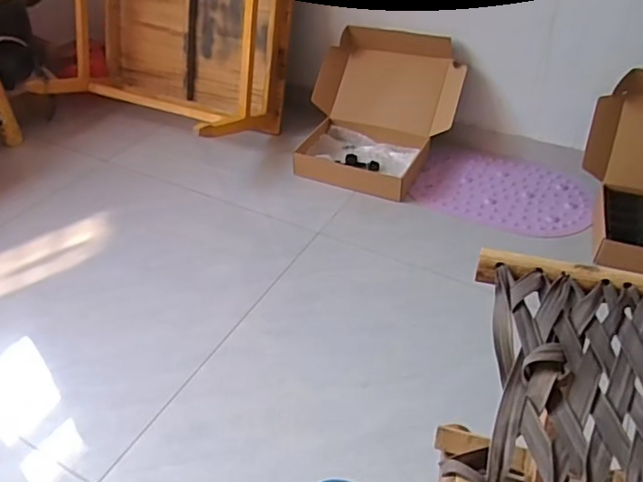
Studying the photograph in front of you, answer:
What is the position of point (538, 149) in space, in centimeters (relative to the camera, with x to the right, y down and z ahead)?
(72.6, -30.6, 181.4)

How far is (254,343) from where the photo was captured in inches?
47.52

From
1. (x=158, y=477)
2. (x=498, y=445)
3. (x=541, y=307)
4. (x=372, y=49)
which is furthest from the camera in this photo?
(x=372, y=49)

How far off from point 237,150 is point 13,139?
76.5cm

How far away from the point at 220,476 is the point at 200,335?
343mm

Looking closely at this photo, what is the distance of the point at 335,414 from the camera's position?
41.60 inches

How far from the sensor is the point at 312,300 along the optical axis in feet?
4.364

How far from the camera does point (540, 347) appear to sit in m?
0.404

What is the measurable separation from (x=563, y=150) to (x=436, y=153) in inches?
15.90

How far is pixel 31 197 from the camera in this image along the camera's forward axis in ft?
5.475

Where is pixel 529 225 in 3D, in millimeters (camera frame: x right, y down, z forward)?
(602, -46, 1570)

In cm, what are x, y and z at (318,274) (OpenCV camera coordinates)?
(-0.8, 8.7, 139.7)

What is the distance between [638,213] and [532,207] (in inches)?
11.03

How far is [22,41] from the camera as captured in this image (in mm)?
1924

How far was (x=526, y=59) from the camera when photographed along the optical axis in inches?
69.37

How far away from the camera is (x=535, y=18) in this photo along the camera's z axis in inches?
66.89

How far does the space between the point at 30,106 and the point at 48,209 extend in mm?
670

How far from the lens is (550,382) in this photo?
380 millimetres

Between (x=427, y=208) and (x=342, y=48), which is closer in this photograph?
(x=427, y=208)

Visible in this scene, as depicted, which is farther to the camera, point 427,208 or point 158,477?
point 427,208

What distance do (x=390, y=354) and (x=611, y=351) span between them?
0.796 m

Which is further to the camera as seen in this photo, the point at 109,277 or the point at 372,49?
the point at 372,49

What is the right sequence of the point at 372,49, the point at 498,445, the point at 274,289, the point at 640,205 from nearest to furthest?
the point at 498,445 → the point at 274,289 → the point at 640,205 → the point at 372,49
